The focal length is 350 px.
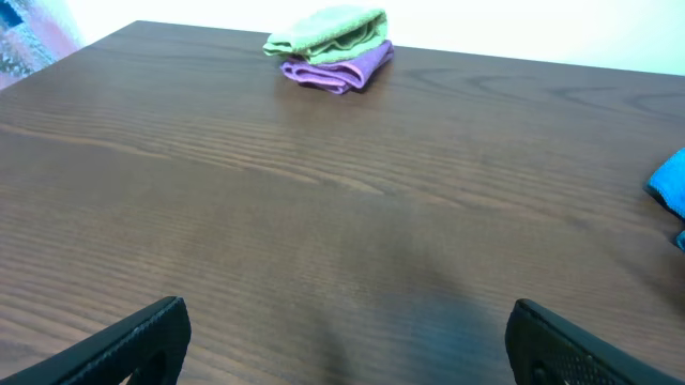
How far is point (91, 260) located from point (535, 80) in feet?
1.843

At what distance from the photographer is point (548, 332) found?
77mm

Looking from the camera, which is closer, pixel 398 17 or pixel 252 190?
pixel 252 190

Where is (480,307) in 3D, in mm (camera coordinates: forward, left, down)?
(245, -96, 81)

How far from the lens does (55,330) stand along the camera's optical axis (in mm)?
230

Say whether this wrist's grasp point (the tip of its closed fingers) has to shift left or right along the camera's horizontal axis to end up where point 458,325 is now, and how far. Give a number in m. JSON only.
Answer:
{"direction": "right", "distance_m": 0.078}

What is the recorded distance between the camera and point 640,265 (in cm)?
27.0

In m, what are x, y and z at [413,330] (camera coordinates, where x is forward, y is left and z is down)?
(0.233, -0.046, 0.092)

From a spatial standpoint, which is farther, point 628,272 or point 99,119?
point 99,119

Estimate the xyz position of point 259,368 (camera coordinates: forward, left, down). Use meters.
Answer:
(0.215, 0.053, 0.109)

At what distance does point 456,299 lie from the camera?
0.249m

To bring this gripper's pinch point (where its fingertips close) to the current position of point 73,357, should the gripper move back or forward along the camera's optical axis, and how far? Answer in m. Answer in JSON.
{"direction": "back", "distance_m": 0.034}

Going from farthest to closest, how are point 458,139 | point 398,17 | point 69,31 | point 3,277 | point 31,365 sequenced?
point 69,31 > point 398,17 > point 458,139 > point 3,277 > point 31,365

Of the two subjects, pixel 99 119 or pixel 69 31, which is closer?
pixel 99 119

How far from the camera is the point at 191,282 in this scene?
257 mm

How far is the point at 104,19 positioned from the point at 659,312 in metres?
0.950

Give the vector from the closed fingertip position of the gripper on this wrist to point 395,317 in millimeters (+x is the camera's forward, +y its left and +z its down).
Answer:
(145, -36, 52)

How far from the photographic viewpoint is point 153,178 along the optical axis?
33.8 cm

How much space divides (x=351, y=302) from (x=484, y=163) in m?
0.209

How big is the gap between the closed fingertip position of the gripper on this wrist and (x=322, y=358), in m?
0.144

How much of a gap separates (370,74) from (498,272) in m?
0.297

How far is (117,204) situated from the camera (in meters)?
0.312

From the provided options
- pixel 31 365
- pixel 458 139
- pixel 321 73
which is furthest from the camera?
pixel 321 73

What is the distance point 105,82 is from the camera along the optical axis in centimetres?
47.5

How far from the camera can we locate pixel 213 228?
11.58 inches

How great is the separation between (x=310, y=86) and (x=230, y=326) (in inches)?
13.24

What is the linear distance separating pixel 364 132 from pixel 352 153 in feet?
0.136
